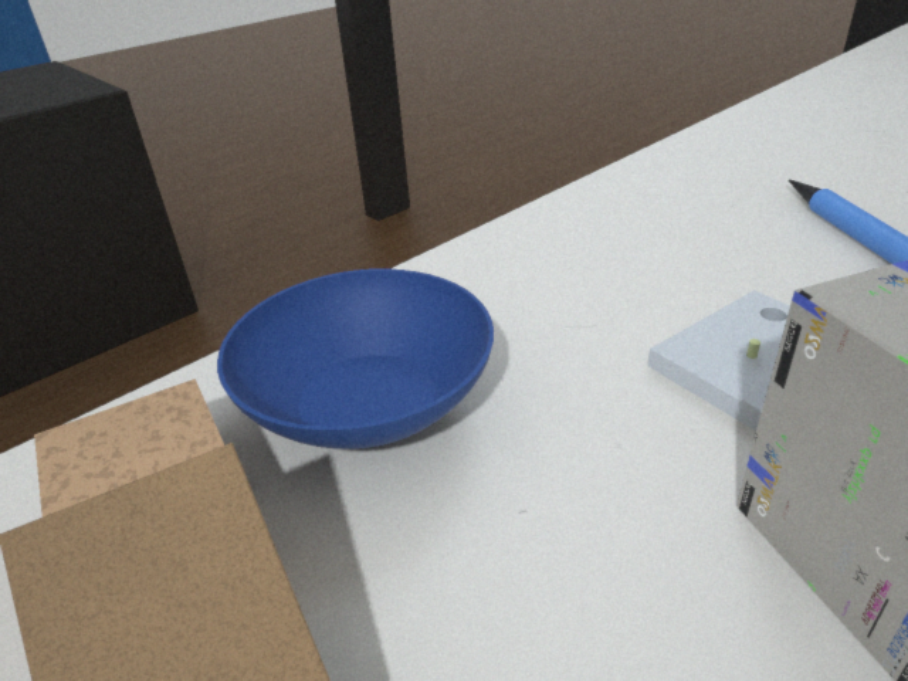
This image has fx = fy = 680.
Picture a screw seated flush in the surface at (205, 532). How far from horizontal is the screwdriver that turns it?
Approximately 65 deg.
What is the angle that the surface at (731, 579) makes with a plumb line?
Approximately 90 deg.
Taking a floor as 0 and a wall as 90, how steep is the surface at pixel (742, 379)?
Approximately 0 deg.
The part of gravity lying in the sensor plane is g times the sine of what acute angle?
Approximately 55 deg.
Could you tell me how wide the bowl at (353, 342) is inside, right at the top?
Approximately 100 mm.
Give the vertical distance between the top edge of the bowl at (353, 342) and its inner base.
Approximately 29 mm.
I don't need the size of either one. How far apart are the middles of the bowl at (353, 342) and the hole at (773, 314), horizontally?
Approximately 180 mm.
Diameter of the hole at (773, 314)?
Approximately 11 mm.
